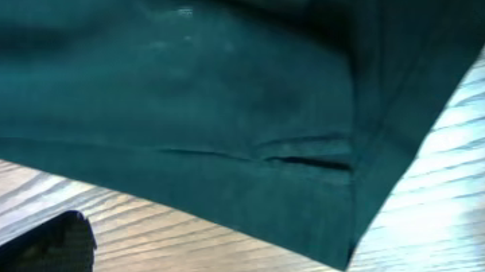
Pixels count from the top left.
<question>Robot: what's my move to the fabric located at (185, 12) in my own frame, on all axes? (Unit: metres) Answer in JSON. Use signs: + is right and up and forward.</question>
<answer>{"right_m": -0.045, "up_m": 0.021, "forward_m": 0.098}</answer>
